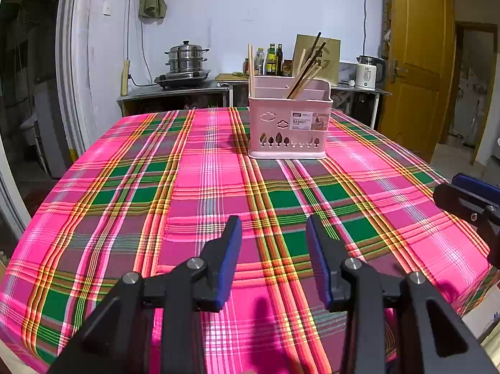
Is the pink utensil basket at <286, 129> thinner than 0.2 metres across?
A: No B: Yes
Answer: B
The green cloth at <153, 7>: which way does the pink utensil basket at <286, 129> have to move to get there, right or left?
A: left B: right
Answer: A
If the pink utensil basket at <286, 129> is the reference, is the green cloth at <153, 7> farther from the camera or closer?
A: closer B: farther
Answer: B
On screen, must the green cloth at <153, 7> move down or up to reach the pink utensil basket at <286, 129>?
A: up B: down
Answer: B
